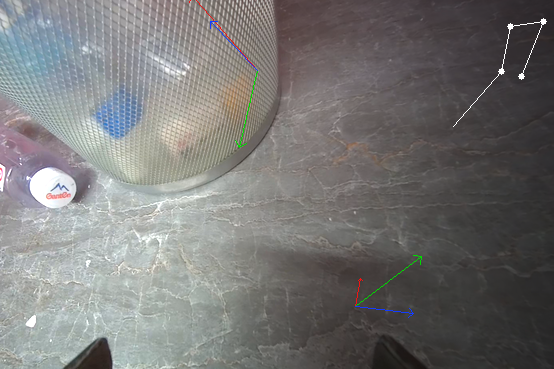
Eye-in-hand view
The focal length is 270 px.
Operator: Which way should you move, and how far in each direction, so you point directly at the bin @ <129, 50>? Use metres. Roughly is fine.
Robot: Translate 0.06 m left and 0.09 m up.
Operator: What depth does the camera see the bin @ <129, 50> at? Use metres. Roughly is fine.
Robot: That's 0.14 m.
